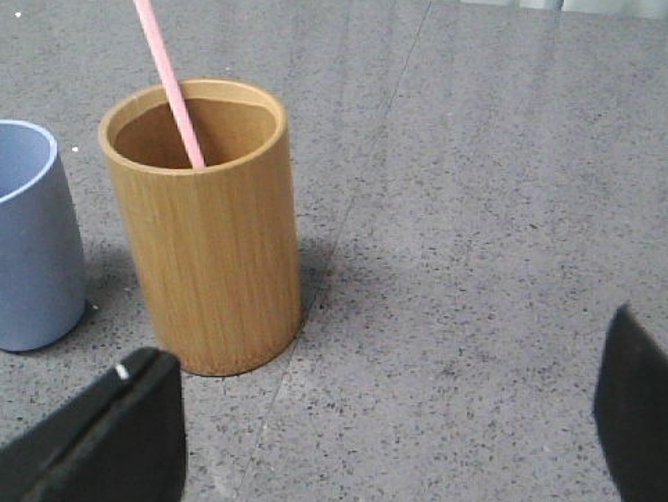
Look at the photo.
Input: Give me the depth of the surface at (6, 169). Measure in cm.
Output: 36.6 centimetres
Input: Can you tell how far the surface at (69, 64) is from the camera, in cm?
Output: 62.9 centimetres
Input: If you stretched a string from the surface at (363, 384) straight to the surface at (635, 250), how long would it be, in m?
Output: 0.200 metres
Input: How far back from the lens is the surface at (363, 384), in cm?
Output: 35.8 centimetres
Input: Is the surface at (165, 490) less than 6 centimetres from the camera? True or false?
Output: false
